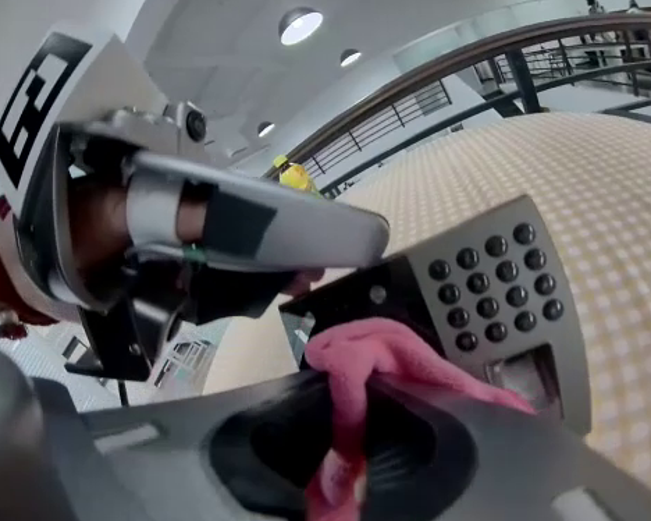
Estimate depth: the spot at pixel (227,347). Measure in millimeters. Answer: Around 482 mm
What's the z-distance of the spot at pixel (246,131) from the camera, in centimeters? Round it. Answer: Around 548 cm
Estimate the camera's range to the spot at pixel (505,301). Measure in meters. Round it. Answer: Around 0.07 m
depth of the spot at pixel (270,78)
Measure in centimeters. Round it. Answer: Around 448 cm
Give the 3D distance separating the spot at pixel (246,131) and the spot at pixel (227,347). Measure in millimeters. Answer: Around 6675 mm
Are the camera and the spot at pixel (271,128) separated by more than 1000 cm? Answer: No
